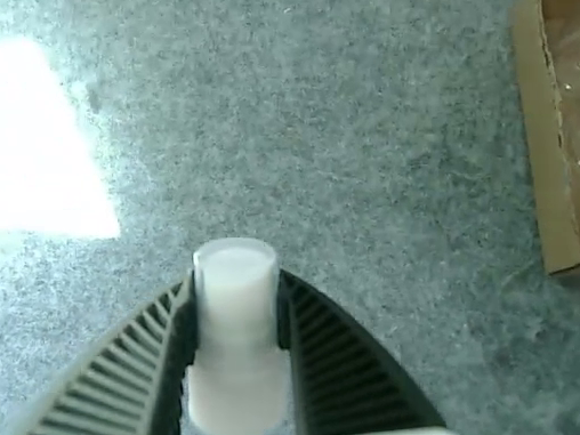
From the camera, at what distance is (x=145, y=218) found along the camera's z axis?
34.6 centimetres

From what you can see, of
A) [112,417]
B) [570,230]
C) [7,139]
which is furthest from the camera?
[7,139]

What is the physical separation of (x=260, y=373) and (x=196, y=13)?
0.318 meters

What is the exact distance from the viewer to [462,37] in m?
0.343

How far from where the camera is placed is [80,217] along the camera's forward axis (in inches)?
13.79

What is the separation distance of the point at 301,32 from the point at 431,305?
0.664 feet

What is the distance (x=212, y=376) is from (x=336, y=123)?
0.242 m

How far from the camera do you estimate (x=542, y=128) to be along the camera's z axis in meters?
0.295

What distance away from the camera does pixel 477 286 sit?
0.307 m

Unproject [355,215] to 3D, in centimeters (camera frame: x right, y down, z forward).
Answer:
(4.1, -0.1, 32.9)

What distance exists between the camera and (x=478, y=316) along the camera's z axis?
0.303 m

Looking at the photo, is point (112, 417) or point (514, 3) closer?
point (112, 417)

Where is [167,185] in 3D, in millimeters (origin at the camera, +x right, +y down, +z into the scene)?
(-84, -22, 351)

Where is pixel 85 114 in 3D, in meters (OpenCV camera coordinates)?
(-0.147, -0.074, 0.367)

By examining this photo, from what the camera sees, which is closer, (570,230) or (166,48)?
(570,230)

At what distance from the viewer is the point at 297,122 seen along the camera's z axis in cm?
34.9

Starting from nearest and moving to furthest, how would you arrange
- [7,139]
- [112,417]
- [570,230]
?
[112,417] → [570,230] → [7,139]

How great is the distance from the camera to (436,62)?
34.3cm

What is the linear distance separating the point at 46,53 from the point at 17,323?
200mm

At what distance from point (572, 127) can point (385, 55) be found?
0.397 ft

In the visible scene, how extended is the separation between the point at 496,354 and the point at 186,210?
0.686 feet

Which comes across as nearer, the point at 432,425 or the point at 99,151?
the point at 432,425

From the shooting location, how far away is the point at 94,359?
0.099m
